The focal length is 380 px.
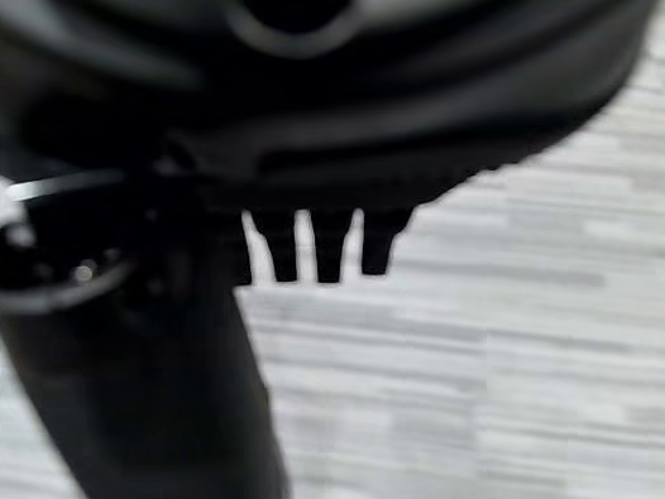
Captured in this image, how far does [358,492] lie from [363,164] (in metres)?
0.62

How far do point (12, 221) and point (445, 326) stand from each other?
26.85 inches

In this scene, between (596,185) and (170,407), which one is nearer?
(170,407)

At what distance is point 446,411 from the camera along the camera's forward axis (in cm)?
60.8

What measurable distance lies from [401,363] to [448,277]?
0.636ft

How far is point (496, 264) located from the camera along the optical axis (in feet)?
2.44

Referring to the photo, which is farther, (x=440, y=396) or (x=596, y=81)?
(x=440, y=396)

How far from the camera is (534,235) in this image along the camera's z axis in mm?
768

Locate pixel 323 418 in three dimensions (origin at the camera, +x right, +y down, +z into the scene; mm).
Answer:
(-15, 279, 608)

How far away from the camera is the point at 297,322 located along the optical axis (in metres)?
0.70

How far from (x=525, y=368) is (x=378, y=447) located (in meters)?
0.28

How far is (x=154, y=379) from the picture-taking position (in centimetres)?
7.3

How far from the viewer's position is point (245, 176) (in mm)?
65

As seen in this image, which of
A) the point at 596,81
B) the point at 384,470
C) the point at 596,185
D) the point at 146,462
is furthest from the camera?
the point at 596,185

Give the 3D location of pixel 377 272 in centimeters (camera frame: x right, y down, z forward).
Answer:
(1.9, 1.0, 16.3)

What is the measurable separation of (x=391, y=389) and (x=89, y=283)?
628 millimetres

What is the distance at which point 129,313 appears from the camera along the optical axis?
0.07m

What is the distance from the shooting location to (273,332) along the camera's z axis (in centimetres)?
69.1

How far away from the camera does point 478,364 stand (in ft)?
2.13

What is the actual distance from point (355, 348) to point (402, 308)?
4.55 inches

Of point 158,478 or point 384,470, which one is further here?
point 384,470

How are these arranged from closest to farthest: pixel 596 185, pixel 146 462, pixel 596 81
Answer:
pixel 596 81 → pixel 146 462 → pixel 596 185

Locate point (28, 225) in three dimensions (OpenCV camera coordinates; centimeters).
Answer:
(-5.7, -0.4, 7.1)
